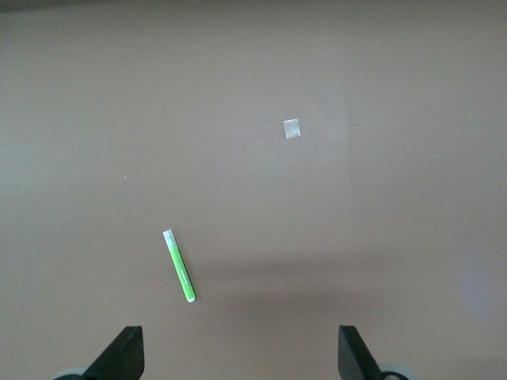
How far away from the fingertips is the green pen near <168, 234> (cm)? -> Estimated at 43.6 centimetres.
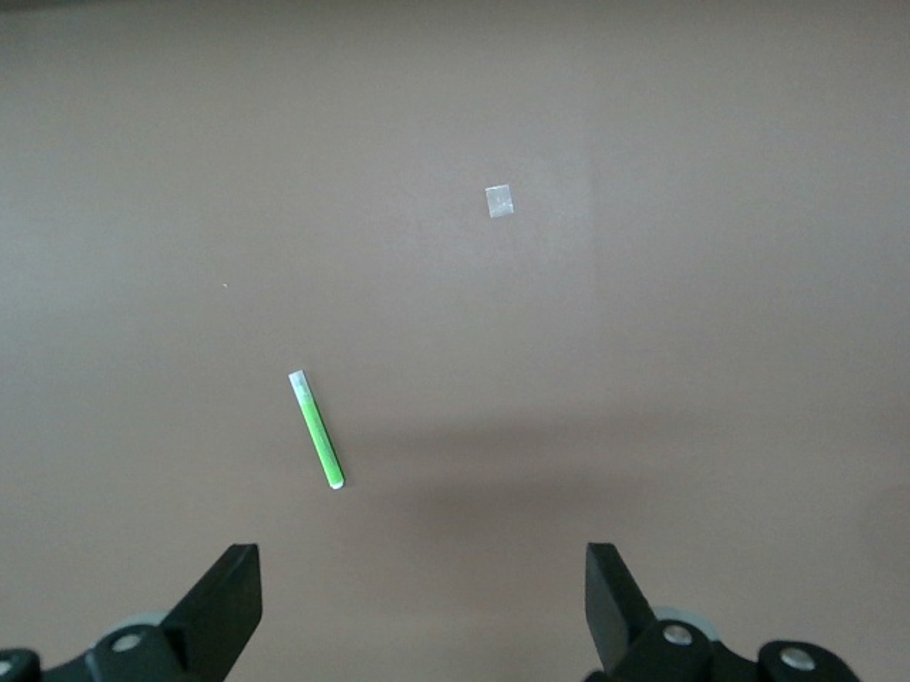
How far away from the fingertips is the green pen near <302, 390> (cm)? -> Estimated at 44.2 centimetres.
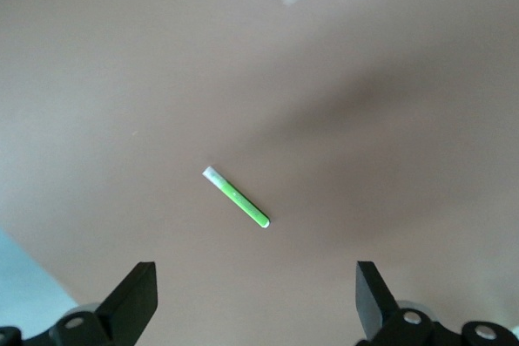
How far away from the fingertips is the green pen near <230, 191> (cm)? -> Estimated at 35.1 centimetres.
